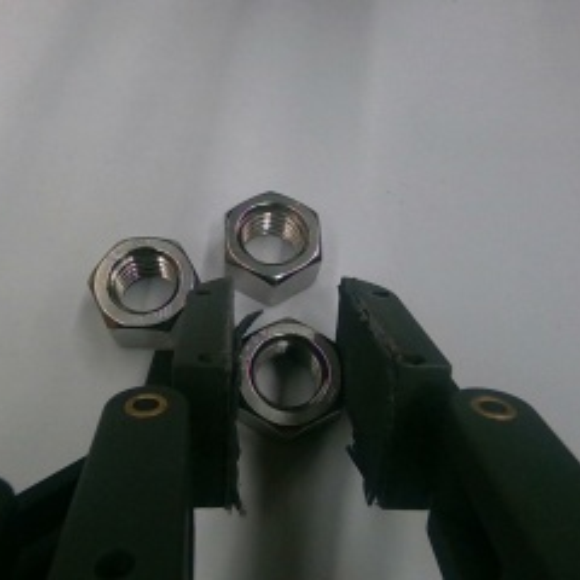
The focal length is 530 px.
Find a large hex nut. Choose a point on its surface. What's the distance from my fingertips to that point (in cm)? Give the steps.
Where the fingertips would meet: pixel (286, 325), depth ~ 11.4 cm
Large hex nut: pixel (271, 213), depth ~ 11.7 cm
Ahead = object depth - fingertip depth = 11.7 - 11.4 = 0.3 cm
Right of the fingertips ~ -0.3 cm
Down from the fingertips ~ -2.5 cm
Distance = sqrt(ahead**2 + right**2 + down**2) = sqrt(0.3**2 + (-0.3)**2 + (-2.5)**2) = 2.5 cm
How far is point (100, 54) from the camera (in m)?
0.154
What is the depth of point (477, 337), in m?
0.118
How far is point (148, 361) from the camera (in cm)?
11.3
